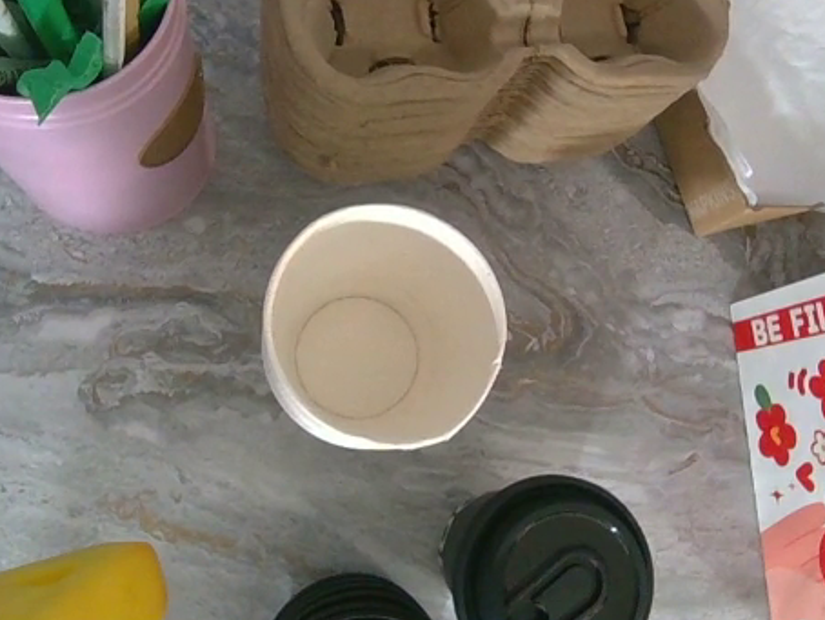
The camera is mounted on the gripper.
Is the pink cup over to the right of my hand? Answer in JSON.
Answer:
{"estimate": false}
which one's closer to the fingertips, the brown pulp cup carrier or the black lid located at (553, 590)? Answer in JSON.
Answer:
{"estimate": "black lid"}
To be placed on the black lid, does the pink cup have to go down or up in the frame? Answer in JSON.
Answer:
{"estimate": "down"}
